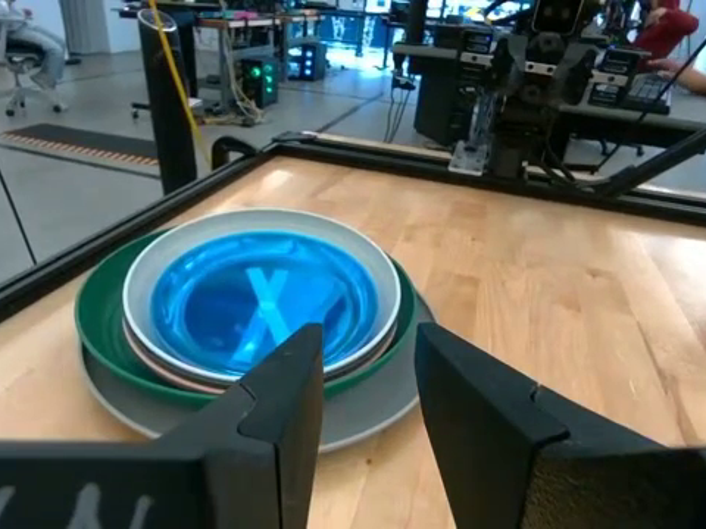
I want to know how far the dark green plate at x=94, y=316 is from the camera. (in mm) Leave out the unit. 325
What's the camera's distance to the translucent bright blue plate at x=234, y=301? (in mm) Leave out the unit. 344
Compared with the surface at x=27, y=172, is the large grey plate at x=138, y=407 closer to the camera? yes
The surface at x=124, y=428 — depth? (in mm) Leave out the unit. 283
From where the camera stands, is the surface at x=50, y=175 or the surface at x=41, y=400 closer? surface at x=41, y=400
Given the surface at x=299, y=135 and the surface at x=119, y=202, return the one farther from the camera. surface at x=119, y=202
Tell me the distance from the camera to the surface at x=16, y=269. (in mm) Leave out the unit. 2015
